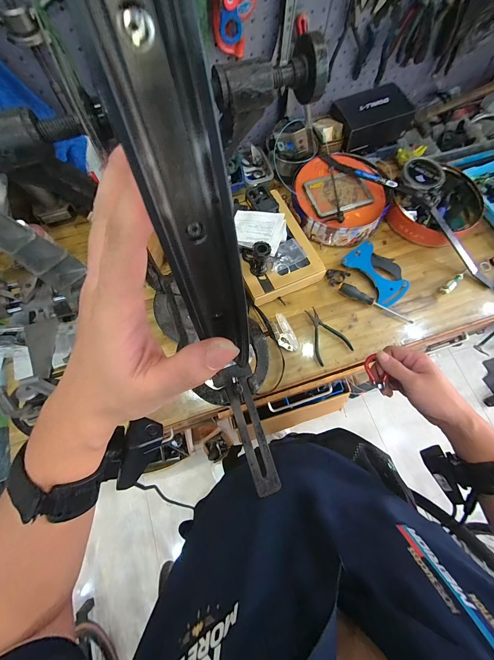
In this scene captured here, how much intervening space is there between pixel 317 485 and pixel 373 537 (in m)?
0.077

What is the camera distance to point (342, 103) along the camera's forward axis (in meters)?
0.836

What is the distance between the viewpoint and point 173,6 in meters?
0.571

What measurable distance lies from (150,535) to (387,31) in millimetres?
1973

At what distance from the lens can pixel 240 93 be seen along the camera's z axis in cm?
28.2

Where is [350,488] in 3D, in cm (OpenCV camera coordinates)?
(11.7, 17.9, 30.4)

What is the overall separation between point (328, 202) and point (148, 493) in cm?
144.5

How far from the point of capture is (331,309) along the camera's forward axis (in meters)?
0.780

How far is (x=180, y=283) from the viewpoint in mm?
111

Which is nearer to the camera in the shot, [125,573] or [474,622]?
[474,622]

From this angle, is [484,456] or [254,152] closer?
[484,456]

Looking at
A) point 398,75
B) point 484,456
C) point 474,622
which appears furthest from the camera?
point 398,75

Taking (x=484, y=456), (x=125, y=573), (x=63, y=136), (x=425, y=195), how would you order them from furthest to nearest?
(x=125, y=573), (x=425, y=195), (x=63, y=136), (x=484, y=456)

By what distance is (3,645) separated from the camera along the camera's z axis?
198mm

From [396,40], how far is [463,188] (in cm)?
45.8

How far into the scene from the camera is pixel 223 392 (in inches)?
13.34

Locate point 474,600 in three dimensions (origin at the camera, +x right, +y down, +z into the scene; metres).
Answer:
(0.153, 0.181, 0.180)

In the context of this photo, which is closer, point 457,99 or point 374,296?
point 374,296

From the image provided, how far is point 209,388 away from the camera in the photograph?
34.1 cm

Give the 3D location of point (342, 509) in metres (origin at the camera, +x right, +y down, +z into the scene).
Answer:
(0.094, 0.177, 0.265)

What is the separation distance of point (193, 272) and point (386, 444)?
5.310ft

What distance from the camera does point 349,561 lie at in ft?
0.675

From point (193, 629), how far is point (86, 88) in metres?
0.931
